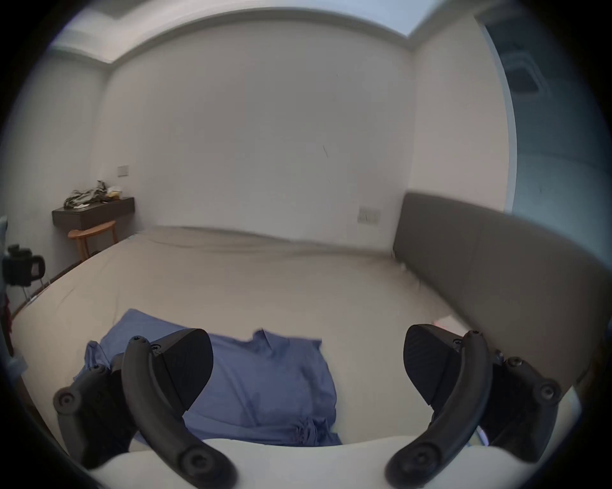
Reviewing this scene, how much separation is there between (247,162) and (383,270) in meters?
1.130

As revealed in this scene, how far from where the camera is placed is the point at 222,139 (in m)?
1.048

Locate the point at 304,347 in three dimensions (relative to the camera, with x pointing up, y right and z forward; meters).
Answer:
(-0.274, -0.003, 0.438)

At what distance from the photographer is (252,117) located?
39.83 inches

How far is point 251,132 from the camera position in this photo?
1.050m

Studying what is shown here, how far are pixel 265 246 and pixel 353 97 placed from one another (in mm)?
1229

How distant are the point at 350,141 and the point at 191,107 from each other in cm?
122.8

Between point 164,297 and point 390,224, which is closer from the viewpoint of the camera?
point 164,297

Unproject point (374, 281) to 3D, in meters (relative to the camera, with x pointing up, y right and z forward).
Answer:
(-0.187, 0.353, 0.875)

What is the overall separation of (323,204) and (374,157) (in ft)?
1.696

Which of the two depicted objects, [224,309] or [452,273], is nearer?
[224,309]

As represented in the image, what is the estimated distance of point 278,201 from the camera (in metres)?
1.233

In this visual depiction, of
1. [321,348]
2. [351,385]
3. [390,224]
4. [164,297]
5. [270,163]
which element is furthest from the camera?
[390,224]

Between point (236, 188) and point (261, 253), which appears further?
point (236, 188)

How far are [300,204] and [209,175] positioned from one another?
702 mm

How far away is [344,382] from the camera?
35.9cm

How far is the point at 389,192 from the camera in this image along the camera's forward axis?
125.0 centimetres

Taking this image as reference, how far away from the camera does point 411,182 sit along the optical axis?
3.908 ft

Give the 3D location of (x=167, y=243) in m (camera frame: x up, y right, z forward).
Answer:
(0.013, -0.872, 0.934)

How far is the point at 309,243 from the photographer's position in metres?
1.294

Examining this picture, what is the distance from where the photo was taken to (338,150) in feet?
3.712

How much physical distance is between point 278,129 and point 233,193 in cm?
54.3

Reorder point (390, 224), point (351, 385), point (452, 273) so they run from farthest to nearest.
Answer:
point (390, 224) → point (452, 273) → point (351, 385)
